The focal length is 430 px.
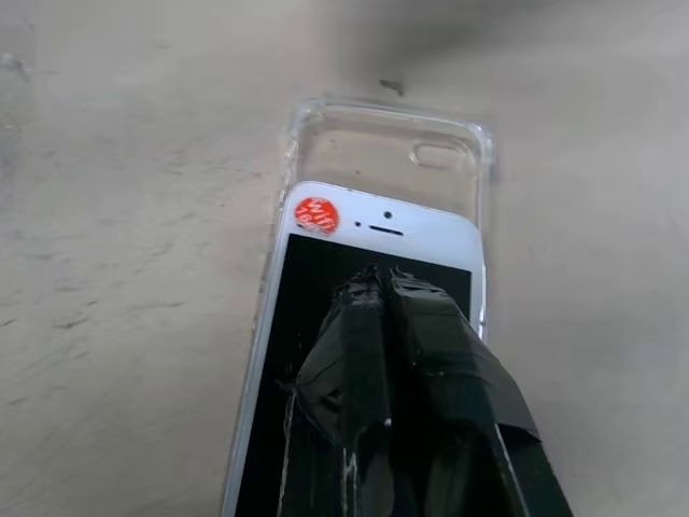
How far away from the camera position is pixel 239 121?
119mm

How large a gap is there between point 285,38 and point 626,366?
13.1 centimetres

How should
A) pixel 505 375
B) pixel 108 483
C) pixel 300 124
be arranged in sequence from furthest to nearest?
pixel 300 124 > pixel 108 483 > pixel 505 375

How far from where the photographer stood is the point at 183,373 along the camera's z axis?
4.07 inches

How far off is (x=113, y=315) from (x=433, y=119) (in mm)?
101

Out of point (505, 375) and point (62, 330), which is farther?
point (62, 330)

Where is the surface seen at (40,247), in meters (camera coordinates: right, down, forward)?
(-0.076, -0.003, 0.107)

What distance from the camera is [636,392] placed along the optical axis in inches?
4.33

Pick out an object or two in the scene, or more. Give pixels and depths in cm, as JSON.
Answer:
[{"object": "case", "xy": [431, 151], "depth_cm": 12.1}]

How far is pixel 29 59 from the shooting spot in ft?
0.38

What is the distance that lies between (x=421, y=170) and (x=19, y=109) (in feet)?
0.36

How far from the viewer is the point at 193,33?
0.404 feet

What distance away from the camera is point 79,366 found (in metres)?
0.10

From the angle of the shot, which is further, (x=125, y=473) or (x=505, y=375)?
(x=125, y=473)

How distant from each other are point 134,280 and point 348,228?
56 mm

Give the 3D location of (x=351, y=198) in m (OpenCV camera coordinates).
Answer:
(0.003, -0.015, 0.109)

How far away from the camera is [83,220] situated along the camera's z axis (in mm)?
110

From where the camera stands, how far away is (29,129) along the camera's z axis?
11.3 cm
